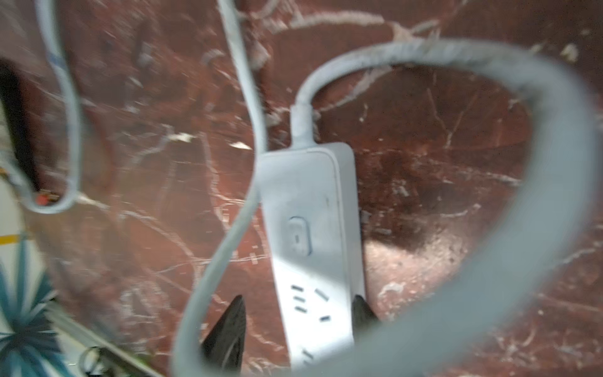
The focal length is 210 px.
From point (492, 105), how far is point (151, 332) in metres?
0.383

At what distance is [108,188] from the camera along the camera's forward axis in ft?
0.713

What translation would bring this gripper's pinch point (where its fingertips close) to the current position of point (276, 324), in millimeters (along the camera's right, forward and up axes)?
(-17, 77, -55)

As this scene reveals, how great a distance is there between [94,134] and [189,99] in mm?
133

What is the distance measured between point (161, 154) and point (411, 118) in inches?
7.03

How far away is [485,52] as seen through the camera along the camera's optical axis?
8.1 cm

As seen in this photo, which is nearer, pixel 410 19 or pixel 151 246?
pixel 410 19

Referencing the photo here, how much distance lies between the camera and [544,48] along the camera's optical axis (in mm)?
75

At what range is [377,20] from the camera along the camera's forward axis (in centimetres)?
9.2

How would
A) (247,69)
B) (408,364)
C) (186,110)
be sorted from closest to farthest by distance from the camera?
(408,364)
(247,69)
(186,110)

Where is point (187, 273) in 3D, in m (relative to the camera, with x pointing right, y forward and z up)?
(-0.104, 0.202, -0.079)

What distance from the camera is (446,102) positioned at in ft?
0.295

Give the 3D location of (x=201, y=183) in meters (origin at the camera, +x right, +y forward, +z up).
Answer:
(-0.073, 0.162, 0.002)

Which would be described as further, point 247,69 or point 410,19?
point 247,69

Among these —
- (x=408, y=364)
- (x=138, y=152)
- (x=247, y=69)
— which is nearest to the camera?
(x=408, y=364)

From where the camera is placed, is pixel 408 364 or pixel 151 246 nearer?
pixel 408 364

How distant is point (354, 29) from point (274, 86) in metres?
0.047

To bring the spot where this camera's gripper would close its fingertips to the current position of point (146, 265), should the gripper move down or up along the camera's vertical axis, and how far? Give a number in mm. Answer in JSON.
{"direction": "down", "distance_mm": 30}

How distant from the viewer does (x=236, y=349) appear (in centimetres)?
8.6

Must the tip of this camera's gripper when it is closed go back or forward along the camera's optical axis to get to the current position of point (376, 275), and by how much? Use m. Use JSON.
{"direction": "forward", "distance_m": 0.029}

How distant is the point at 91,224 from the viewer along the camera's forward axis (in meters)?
0.255

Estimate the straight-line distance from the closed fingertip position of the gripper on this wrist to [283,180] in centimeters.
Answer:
5.3

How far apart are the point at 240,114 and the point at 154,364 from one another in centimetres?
36.5

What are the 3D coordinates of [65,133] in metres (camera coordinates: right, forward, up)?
(-0.243, 0.222, 0.051)

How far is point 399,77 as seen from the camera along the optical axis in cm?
9.4

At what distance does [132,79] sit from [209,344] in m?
0.183

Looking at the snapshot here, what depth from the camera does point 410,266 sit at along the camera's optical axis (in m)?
0.115
